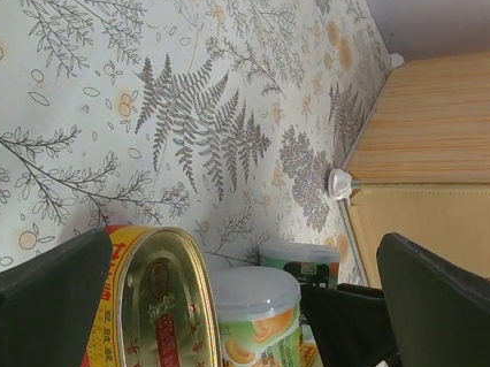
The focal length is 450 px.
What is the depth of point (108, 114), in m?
0.255
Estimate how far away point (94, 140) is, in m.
0.247
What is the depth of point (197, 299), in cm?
25.8
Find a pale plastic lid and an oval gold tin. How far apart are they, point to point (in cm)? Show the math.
Pale plastic lid: pixel (272, 249), depth ≈ 37.1 cm
Oval gold tin: pixel (167, 331), depth ≈ 23.9 cm
Difference in the image plane ≈ 6.8 cm
Depth difference = 37.1 - 23.9 = 13.2 cm
Total distance = √(difference in the image plane² + depth difference²) = √(6.8² + 13.2²) = 14.8 cm
